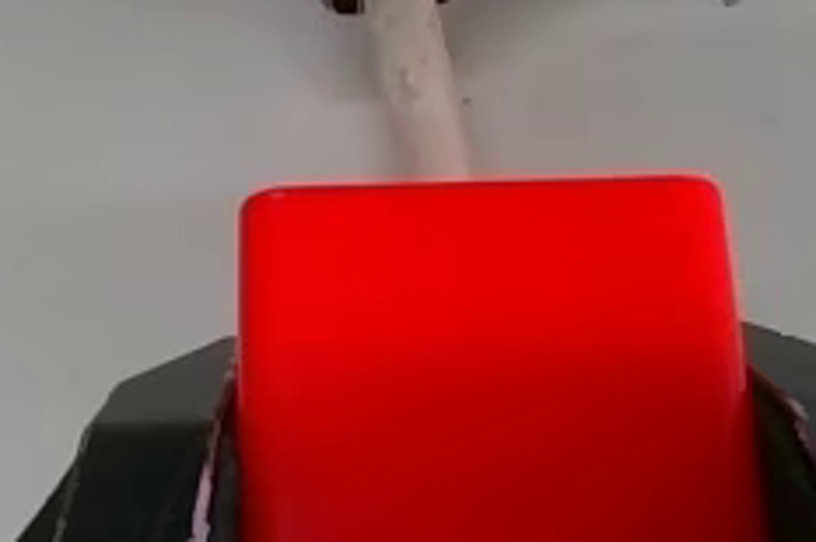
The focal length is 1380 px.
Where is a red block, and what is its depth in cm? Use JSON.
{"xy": [499, 431], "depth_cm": 7.6}
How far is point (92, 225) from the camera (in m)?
0.11
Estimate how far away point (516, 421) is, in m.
0.08
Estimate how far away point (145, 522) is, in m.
0.07
